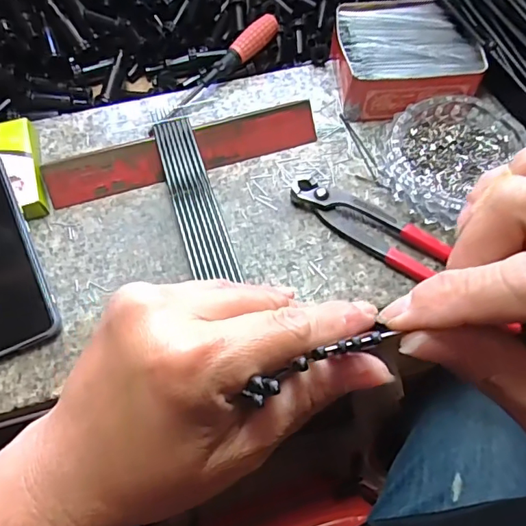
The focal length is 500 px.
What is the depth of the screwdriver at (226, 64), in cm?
46.8
